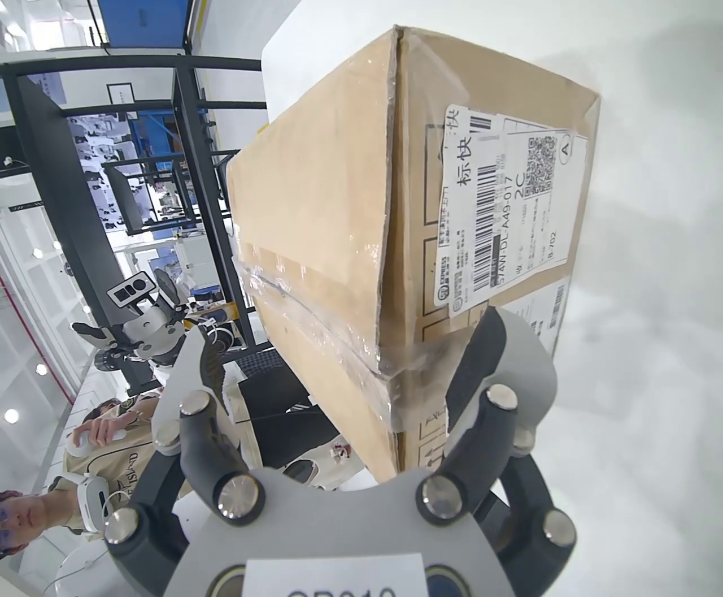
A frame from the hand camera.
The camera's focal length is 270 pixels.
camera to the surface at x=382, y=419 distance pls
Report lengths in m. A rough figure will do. 0.14 metres.
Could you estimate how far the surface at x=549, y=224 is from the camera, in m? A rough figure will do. 0.15 metres.
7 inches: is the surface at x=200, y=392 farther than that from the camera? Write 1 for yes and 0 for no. 0
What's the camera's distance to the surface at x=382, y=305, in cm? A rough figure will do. 12 centimetres.
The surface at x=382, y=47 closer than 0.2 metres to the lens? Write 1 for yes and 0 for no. 1
